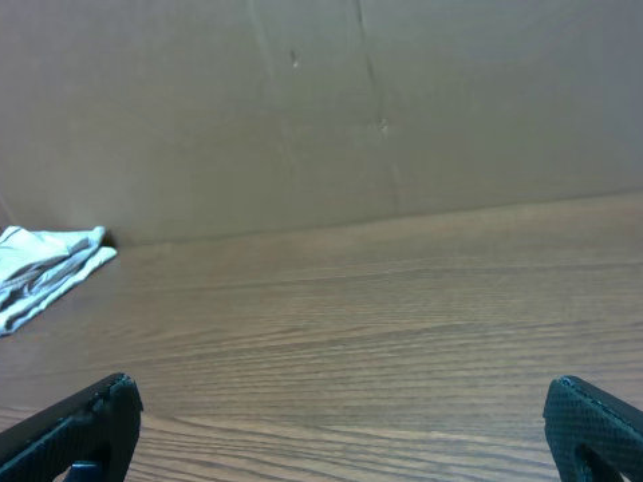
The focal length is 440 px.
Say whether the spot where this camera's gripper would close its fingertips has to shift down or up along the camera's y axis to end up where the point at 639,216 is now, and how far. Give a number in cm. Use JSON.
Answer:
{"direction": "up", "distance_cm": 6.3}

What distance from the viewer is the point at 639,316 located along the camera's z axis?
341 mm

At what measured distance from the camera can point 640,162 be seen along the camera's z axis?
1.689ft

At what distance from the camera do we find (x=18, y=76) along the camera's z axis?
741 millimetres

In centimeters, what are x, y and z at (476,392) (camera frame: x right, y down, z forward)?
(11.6, 11.4, 31.9)

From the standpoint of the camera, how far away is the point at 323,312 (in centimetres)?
46.9

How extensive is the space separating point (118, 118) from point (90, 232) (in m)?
0.234

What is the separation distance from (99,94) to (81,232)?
0.289 metres

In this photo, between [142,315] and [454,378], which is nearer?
[454,378]

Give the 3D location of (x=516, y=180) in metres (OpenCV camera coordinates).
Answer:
(0.261, -0.082, 0.569)

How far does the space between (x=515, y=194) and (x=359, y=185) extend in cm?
21.7

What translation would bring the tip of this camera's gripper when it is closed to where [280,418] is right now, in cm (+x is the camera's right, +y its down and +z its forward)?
(-3.7, 10.8, 25.5)

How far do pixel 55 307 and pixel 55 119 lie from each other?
32.5 cm

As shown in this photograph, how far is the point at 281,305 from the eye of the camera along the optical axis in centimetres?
50.7

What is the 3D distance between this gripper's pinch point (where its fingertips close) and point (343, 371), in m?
0.295

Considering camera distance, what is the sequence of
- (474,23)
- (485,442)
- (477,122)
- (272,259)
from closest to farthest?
(485,442)
(474,23)
(477,122)
(272,259)

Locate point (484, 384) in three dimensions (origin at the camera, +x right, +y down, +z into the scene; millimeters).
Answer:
(124, 109, 323)

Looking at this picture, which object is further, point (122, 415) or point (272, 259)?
point (272, 259)

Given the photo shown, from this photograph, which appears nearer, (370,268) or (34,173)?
(370,268)

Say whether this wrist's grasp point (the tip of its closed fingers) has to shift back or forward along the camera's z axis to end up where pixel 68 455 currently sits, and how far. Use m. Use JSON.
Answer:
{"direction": "back", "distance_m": 0.021}

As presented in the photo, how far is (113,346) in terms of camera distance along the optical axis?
52.1 cm

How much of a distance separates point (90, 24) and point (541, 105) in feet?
2.117

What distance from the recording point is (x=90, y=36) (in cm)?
66.2

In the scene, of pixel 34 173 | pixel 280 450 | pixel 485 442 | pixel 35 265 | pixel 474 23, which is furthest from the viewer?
pixel 34 173

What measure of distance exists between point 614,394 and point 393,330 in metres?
0.183

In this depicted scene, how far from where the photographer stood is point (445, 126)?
0.566 meters

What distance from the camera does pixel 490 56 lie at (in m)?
0.513
